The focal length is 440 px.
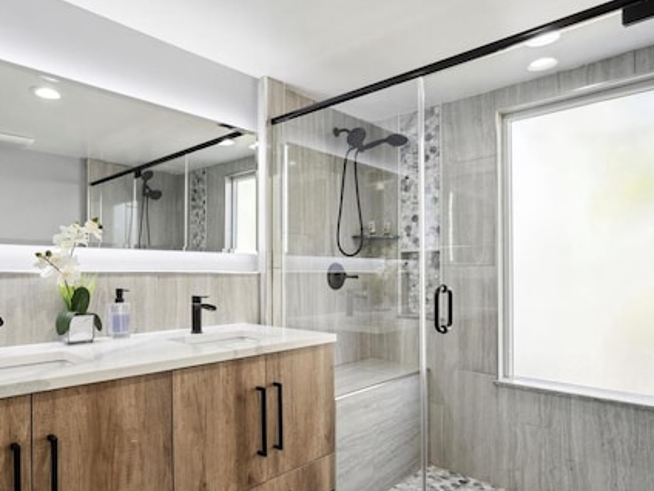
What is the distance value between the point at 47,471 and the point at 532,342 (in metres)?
2.19

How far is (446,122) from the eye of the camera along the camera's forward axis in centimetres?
227

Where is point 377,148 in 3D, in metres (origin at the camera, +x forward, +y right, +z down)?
(2.50, 0.26, -0.53)

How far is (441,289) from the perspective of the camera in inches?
86.4

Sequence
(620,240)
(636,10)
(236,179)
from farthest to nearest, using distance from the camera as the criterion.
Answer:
(236,179) → (620,240) → (636,10)

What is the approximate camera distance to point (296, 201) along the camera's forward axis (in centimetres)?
260

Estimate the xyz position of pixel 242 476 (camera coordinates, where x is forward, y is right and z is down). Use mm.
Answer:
(1565, -318, 866)

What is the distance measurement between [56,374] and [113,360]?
0.21m

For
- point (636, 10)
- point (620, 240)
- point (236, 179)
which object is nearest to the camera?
point (636, 10)

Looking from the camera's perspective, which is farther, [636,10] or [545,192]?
[545,192]

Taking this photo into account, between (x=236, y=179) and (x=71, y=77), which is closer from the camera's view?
(x=71, y=77)

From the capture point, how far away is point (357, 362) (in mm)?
2467

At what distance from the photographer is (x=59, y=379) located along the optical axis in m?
1.08

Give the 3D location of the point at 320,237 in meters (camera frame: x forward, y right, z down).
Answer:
(2.59, -0.05, -0.04)

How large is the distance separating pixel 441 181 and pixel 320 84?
1.03 meters

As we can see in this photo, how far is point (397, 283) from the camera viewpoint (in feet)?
7.79

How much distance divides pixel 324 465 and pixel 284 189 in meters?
1.50

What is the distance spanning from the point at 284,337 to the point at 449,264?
2.87 feet

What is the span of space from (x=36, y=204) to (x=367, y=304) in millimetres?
1713

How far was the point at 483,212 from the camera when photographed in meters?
2.25

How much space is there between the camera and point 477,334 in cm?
231

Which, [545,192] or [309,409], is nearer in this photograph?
[309,409]

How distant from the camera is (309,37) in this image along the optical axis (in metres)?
2.21
